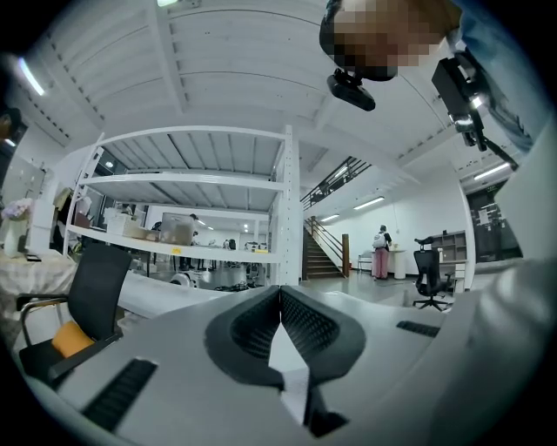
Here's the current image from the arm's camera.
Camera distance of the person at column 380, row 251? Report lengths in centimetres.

Approximately 280.6 cm.

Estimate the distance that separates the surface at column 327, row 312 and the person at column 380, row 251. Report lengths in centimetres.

Approximately 383.4 cm.

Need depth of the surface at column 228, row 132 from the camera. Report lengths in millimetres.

Approximately 784 mm.

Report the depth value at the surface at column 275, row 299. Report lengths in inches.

Approximately 3.8 in.

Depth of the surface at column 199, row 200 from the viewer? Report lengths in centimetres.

Approximately 105.4 cm.

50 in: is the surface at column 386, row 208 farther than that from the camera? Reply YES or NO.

YES.

